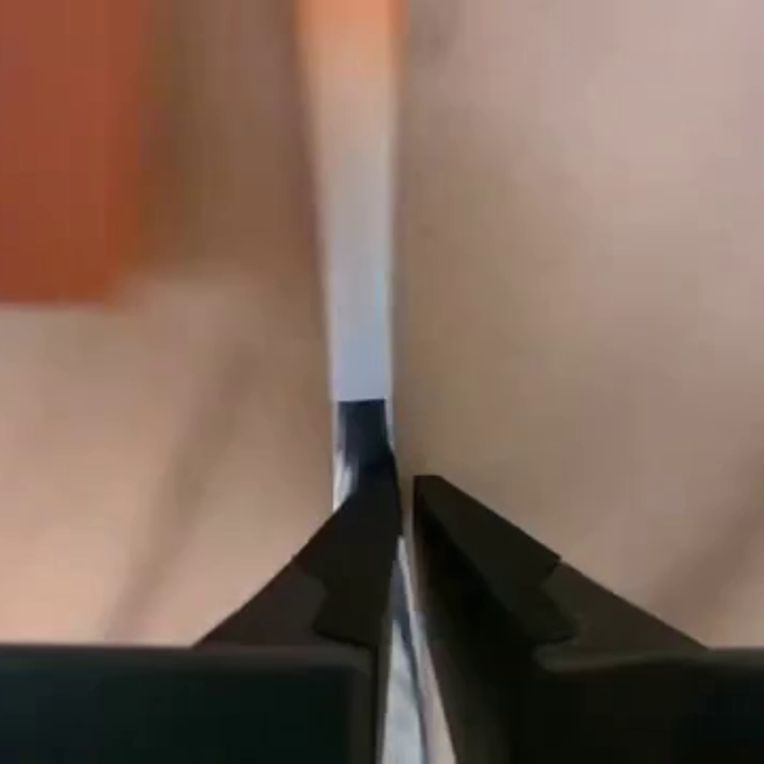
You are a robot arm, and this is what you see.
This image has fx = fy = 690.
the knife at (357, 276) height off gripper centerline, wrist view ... up: 3.8 centimeters
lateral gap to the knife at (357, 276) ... left: 0.9 centimeters
